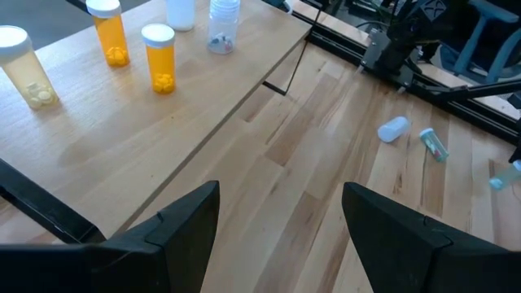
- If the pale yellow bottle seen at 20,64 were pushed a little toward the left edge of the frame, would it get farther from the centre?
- yes
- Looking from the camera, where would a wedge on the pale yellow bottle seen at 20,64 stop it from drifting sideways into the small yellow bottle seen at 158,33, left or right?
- right
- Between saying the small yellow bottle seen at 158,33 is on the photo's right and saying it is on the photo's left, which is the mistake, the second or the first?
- the first
